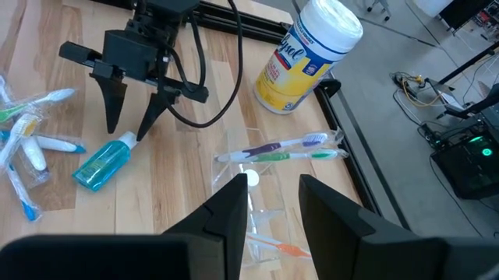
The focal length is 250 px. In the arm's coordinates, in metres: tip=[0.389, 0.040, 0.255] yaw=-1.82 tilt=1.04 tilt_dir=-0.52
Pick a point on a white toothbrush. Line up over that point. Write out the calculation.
White toothbrush: pixel (314, 139)
Going straight down, the gripper lands at: (167, 272)
Gap right in the picture ≈ 0.128 m
Gap up in the picture ≈ 0.137 m
Picture right, in the arm's axes = (cos(yaw), sin(yaw)) = (cos(-1.82), sin(-1.82)) = (-0.247, -0.969)
Picture up, in the arm's axes = (-sin(yaw), cos(yaw)) = (0.969, -0.247)
Move = gap right · picture right + gap up · picture up = 0.128 · (-0.247, -0.969) + 0.137 · (0.969, -0.247) = (0.101, -0.158) m
Goal = tip + move = (0.389, 0.040) + (0.101, -0.158) = (0.490, -0.118) m
Distance to move = √(0.101² + (-0.158)²) = 0.188 m
Lined up before the move (within 0.02 m)? 0.188 ≥ 0.02, so no
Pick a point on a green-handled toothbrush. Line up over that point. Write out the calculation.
Green-handled toothbrush: pixel (324, 154)
Going straight down, the gripper lands at: (167, 272)
Gap right in the picture ≈ 0.137 m
Gap up in the picture ≈ 0.115 m
Picture right, in the arm's axes = (cos(yaw), sin(yaw)) = (cos(-1.82), sin(-1.82)) = (-0.247, -0.969)
Picture up, in the arm's axes = (-sin(yaw), cos(yaw)) = (0.969, -0.247)
Move = gap right · picture right + gap up · picture up = 0.137 · (-0.247, -0.969) + 0.115 · (0.969, -0.247) = (0.078, -0.161) m
Goal = tip + move = (0.389, 0.040) + (0.078, -0.161) = (0.467, -0.121) m
Distance to move = √(0.078² + (-0.161)²) = 0.179 m
Lined up before the move (within 0.02 m)? 0.179 ≥ 0.02, so no
